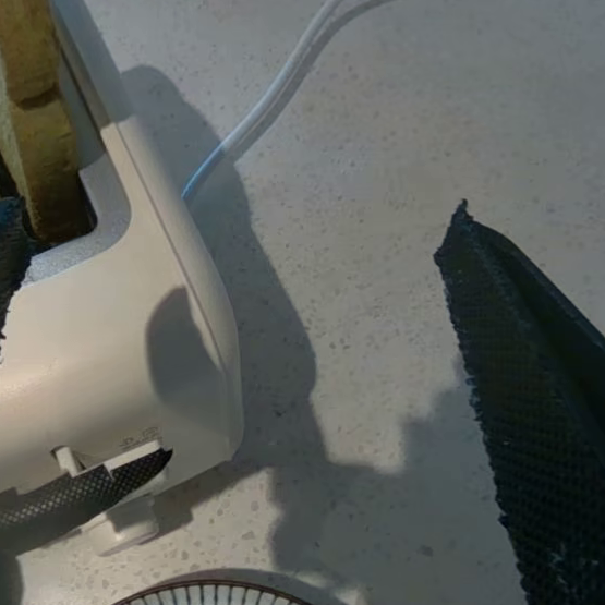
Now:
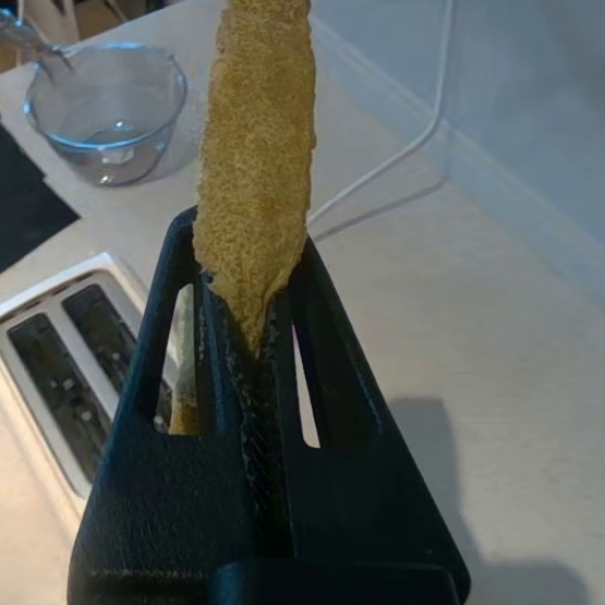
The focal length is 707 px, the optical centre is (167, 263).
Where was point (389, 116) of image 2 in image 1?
out of view
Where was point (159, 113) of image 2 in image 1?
out of view
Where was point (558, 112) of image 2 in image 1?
out of view
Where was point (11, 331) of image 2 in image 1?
out of view
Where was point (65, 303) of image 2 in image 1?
out of view
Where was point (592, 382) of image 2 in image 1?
out of view
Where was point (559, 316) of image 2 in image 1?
out of view
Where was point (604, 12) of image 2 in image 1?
out of view
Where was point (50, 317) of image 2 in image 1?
out of view
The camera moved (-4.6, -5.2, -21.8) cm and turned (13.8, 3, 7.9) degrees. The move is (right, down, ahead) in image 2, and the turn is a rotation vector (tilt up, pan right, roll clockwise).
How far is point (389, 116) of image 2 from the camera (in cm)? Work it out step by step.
Same point in image 1: out of view, so can't triangulate
Depth ≈ 79.4 cm
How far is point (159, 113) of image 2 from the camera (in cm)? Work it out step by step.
Same point in image 1: out of view, so can't triangulate
Depth ≈ 77.5 cm
